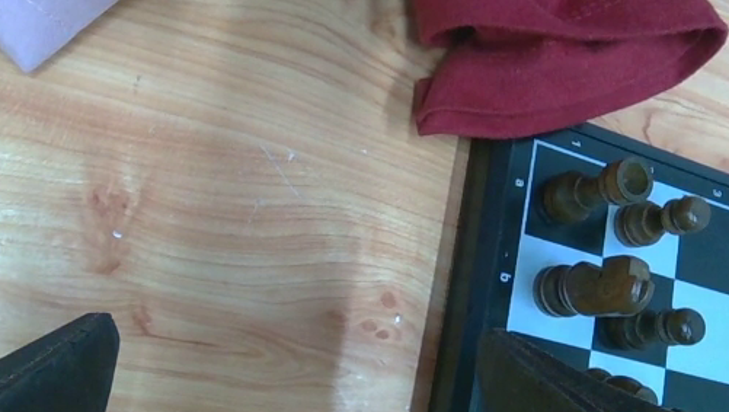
<question>Estimate how far from the lens the surface at [380, 156] is. No need to be exact.</question>
<answer>213 millimetres.</answer>
<question>Okay, the surface at [96, 402] versus the surface at [202, 38]: which one's closer to the camera?</question>
<answer>The surface at [96, 402].</answer>
<question>What's the depth of the surface at [208, 127] in this frame? No need to be exact.</question>
<answer>193 millimetres.</answer>
<question>the depth at the surface at [527, 188]? No need to be exact.</question>
<answer>213 millimetres.</answer>
<question>Is the camera more than 90 millimetres away from the surface at [271, 366]? Return a boolean.</question>
<answer>True</answer>
<question>Estimate, in the real 3D scene, the distance from the surface at [204, 6] to the surface at [202, 38]. No need to be exact.</question>
<answer>11 millimetres.</answer>
